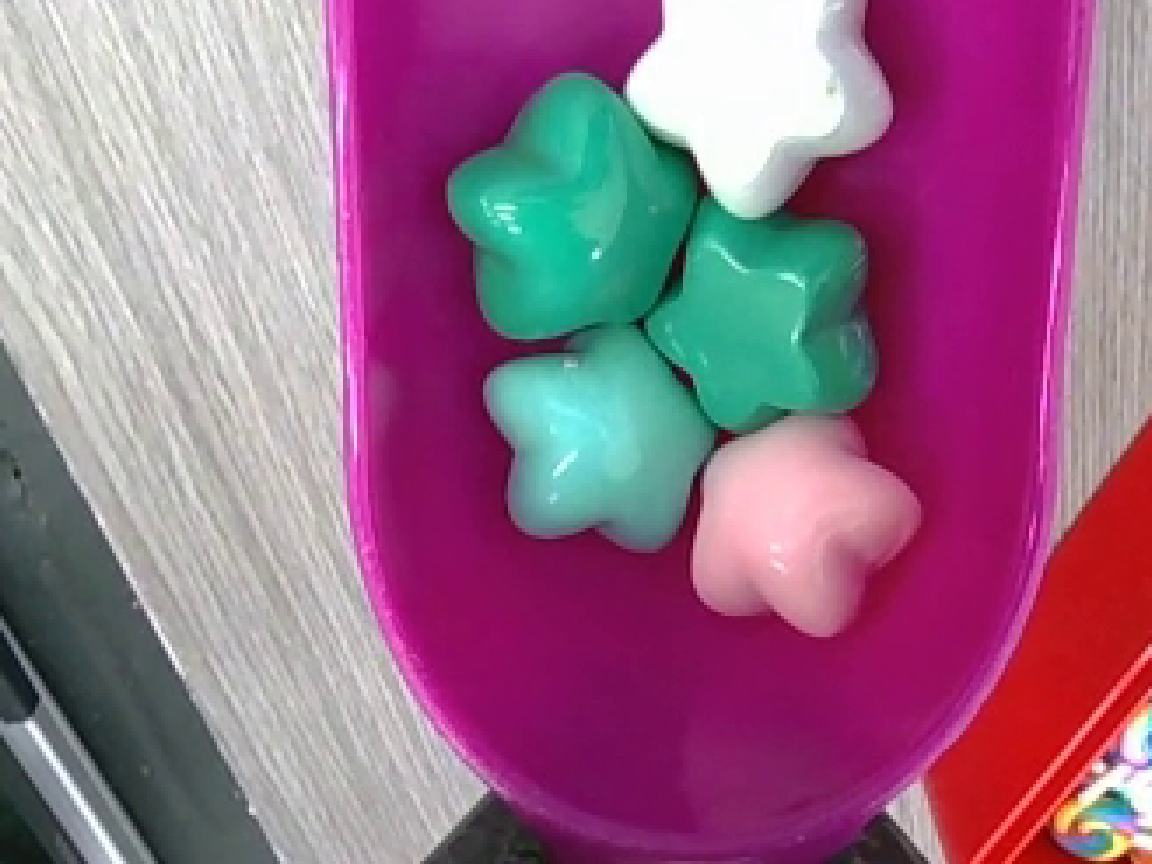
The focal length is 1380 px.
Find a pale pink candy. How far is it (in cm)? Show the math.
Position in the image: (803, 515)
Edges: (782, 616), (832, 416)
Apparent span = √((832 − 782)² + (616 − 416)²) = 206 px
Actual span ≈ 2.0 cm
Distance = focal length × actual span / apparent span = 1380 × 2.0 / 206 = 13.4 cm
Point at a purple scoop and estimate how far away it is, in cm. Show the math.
Position in the image: (695, 757)
Edges: (383, 619), (1020, 619)
Apparent span = 1020 − 383 = 637 px
Actual span ≈ 5.2 cm
Distance = focal length × actual span / apparent span = 1380 × 5.2 / 637 = 11.3 cm
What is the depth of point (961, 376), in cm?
12.1
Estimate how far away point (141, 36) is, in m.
0.25
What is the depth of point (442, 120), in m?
0.12
